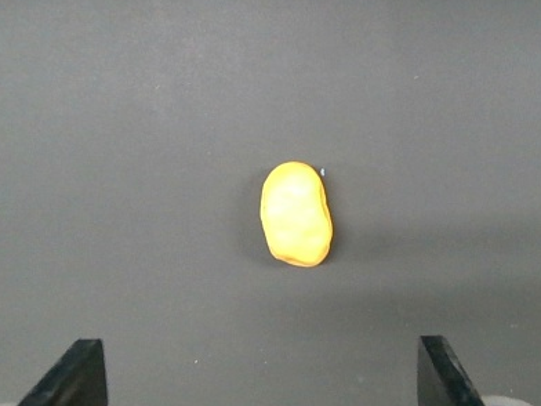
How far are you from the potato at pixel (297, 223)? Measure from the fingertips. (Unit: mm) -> 289 mm
